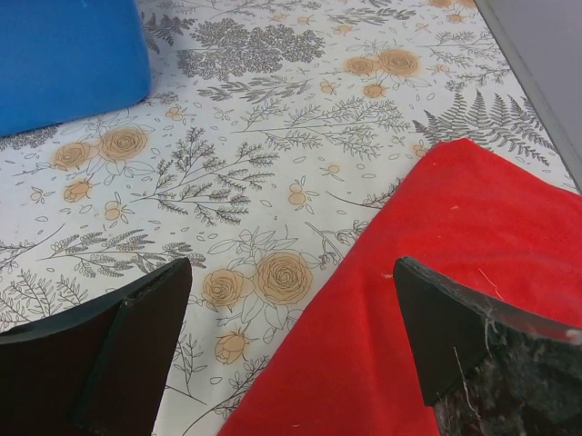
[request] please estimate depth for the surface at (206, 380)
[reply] 21.1 cm.
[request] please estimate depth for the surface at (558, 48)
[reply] 37.2 cm.
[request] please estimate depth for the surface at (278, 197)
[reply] 27.9 cm.
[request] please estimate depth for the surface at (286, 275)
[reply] 24.6 cm.
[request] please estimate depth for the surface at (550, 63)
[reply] 37.5 cm.
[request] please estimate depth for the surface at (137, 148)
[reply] 29.9 cm.
